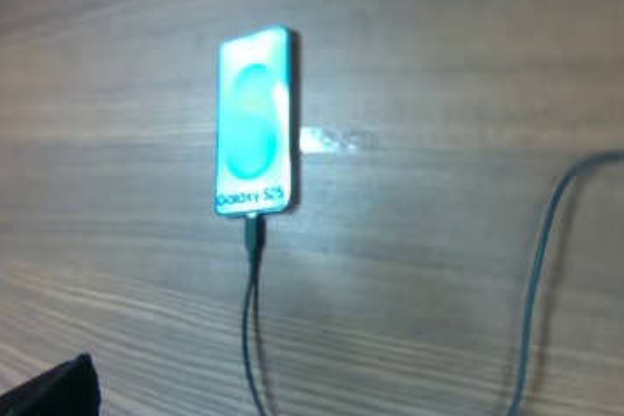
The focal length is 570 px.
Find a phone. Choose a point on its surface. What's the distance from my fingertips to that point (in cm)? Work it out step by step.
Where the fingertips would meet: pixel (372, 391), depth ~ 9.5 cm
Phone: pixel (256, 57), depth ~ 45.0 cm
Forward = object depth - fingertip depth = 45.0 - 9.5 = 35.5 cm
Right of the fingertips ~ -9.2 cm
Down from the fingertips ~ -13.3 cm
Total distance = sqrt(forward**2 + right**2 + down**2) = sqrt(35.5**2 + (-9.2)**2 + (-13.3)**2) = 39.0 cm
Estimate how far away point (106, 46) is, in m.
0.545
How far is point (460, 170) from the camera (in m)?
0.369
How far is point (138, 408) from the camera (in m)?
0.452
